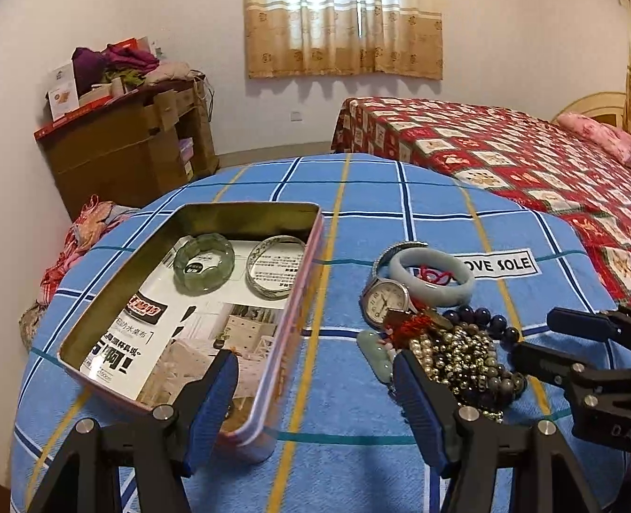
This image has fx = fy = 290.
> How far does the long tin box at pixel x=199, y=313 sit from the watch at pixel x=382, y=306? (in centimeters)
About 14.2 cm
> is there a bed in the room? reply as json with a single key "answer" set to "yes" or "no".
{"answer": "yes"}
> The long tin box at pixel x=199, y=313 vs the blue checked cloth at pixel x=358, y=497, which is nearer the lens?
The blue checked cloth
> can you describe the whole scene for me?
a table covered in a blue checked cloth stands in a bedroom, with an open metal box holding two bangles on the left and a pile of beads, a watch and other jewelry on the right. black gripper parts show along the bottom and right edges. behind the table there's a bed with a red patterned cover, a curtained window and a big cardboard box with stuff piled on top.
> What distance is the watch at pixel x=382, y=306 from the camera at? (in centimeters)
About 19.9 cm
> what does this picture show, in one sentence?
it shows black robot grippers in front of a blue-covered table with a tin box of bangles and a heap of jewelry, in a bedroom.
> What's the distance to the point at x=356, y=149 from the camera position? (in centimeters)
About 120.1 cm
